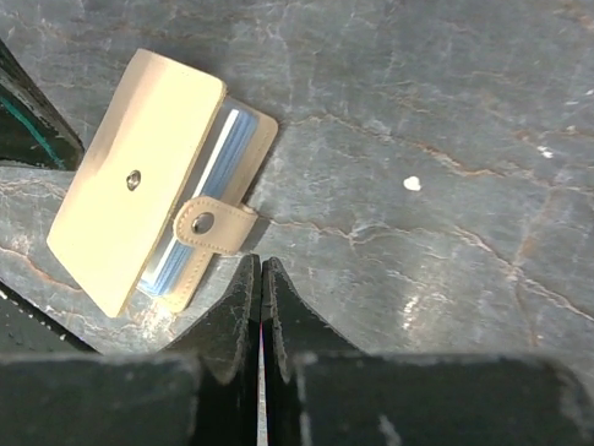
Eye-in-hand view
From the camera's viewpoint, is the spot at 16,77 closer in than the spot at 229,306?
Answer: no
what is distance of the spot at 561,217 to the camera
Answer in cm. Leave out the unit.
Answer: 21
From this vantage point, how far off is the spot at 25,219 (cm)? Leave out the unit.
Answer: 25
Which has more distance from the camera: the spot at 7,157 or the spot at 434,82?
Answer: spot at 434,82
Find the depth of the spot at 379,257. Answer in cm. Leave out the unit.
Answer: 22
